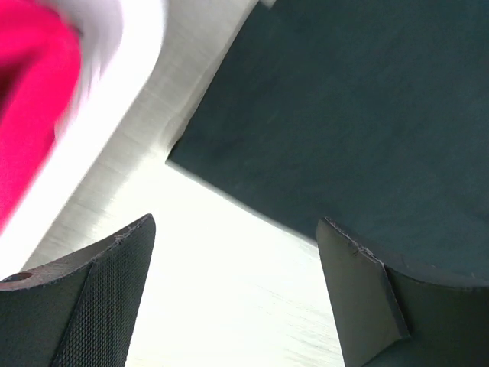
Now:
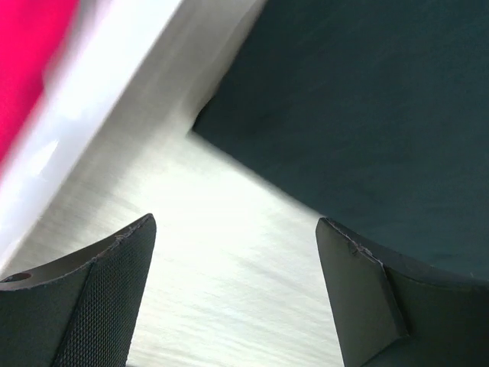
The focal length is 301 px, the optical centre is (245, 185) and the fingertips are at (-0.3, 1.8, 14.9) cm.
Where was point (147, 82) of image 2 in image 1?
[134, 120]
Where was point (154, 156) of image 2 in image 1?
[138, 178]
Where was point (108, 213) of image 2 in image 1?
[101, 227]
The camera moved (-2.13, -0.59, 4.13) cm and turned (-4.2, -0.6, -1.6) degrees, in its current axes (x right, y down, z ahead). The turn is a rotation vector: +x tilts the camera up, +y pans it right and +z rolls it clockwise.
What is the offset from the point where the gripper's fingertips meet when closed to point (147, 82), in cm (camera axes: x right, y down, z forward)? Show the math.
Same point in image 1: (134, 120)
Lens distortion: small
With the camera's turn undone = (134, 120) rotated by (4.2, 0.6, 1.6) degrees = (138, 94)
Parallax in y = 94 − 82 = 12 px
Pixels from centre = 94 − 185 = -91 px
Depth = (focal length × move down − pixels from centre × move ahead) / parallax = (301 × (-0.59) − (-91) × 4.13) / 12 = (-177.59 − (-375.83)) / 12 = 198.24 / 12 = 16.5 cm
Right of the camera = (x − centre x) × depth / focal length = (147 − 245) × 16.5 / 301 = -5.4 cm
Down from the camera = (y − centre y) × depth / focal length = (82 − 185) × 16.5 / 301 = -5.6 cm
From the fingertips = (right, down, depth) − fingertips = (-5.4, -5.6, 16.5) − (-0.3, 1.8, 14.9) = (-5.1, -7.4, 1.6) cm
Between the fingers? no
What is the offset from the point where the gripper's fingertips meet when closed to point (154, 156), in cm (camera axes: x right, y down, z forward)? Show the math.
Same point in image 1: (138, 178)
Lens distortion: small, but there's too little parallax to triangulate reliably
Estimated depth ≈ 19.2 cm
Right of the camera = (x − centre x) × depth / focal length = (154 − 245) × 19.2 / 301 = -5.8 cm
Down from the camera = (y − centre y) × depth / focal length = (156 − 185) × 19.2 / 301 = -1.8 cm
From the fingertips = (right, down, depth) − fingertips = (-5.8, -1.8, 19.2) − (-0.3, 1.8, 14.9) = (-5.5, -3.6, 4.3) cm
Between the fingers? no
